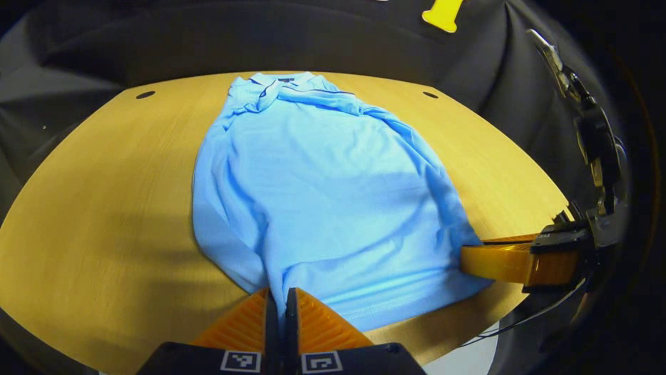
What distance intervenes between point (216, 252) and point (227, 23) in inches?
23.83

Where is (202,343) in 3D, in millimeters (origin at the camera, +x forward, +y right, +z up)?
(63, -50, -76)

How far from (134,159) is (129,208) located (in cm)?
10.2

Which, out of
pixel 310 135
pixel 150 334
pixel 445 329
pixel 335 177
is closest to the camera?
pixel 150 334

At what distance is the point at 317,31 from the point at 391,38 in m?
0.233

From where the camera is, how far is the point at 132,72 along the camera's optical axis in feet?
1.236

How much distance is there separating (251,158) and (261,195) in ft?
0.215

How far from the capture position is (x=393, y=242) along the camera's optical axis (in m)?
0.194

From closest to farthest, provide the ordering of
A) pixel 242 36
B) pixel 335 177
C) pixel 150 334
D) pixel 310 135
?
pixel 150 334 < pixel 335 177 < pixel 310 135 < pixel 242 36

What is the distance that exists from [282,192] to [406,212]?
129mm

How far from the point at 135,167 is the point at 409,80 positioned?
0.848m

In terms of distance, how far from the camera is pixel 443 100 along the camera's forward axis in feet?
2.117

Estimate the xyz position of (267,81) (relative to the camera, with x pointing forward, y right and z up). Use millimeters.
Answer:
(456, -139, 278)

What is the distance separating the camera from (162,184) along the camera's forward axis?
0.634 feet

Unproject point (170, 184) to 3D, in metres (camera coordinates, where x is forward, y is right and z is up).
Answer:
(0.196, -0.169, 0.005)

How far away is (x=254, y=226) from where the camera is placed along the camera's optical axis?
182 millimetres

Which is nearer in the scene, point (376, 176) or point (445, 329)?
point (445, 329)

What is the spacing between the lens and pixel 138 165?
20.6 centimetres

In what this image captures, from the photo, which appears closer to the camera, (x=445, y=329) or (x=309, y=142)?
(x=445, y=329)

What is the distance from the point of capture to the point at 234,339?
2.81 inches

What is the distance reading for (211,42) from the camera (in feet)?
1.389

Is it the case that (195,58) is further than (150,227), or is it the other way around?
(195,58)

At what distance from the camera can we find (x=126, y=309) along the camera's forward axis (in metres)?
0.092
